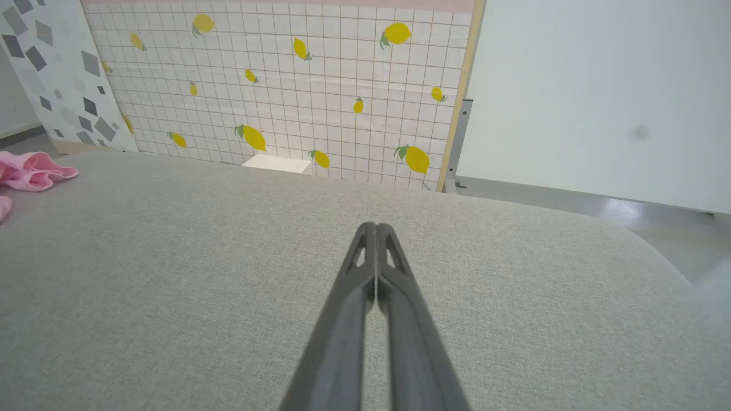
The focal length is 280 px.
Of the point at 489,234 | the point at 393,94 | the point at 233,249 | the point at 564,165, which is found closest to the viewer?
the point at 233,249

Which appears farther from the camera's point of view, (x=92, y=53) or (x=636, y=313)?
(x=92, y=53)

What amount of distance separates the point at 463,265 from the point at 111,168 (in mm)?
570

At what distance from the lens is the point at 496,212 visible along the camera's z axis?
0.40 meters

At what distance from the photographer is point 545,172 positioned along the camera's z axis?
3.376 ft

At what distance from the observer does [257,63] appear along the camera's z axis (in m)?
0.85

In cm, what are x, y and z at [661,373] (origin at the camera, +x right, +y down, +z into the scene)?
(24.5, 14.2, 22.1)

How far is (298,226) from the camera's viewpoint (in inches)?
13.45

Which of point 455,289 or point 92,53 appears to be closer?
point 455,289

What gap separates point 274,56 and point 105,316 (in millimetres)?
806

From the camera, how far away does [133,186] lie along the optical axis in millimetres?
402

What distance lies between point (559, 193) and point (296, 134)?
39.03 inches

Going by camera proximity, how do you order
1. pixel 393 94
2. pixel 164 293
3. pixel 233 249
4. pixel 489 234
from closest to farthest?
1. pixel 164 293
2. pixel 233 249
3. pixel 489 234
4. pixel 393 94

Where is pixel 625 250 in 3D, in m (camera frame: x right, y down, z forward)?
(0.335, 0.062, 0.356)

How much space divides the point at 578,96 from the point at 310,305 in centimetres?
105.1

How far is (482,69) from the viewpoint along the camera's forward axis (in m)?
0.90

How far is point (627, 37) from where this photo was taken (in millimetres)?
776

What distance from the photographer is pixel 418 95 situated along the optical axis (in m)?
0.81

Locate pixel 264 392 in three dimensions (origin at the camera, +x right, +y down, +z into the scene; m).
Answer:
(-0.071, 0.132, 0.194)

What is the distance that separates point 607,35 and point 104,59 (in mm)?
1628

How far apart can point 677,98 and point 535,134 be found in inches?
15.96

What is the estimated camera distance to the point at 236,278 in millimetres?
271

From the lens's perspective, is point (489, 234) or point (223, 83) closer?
point (489, 234)
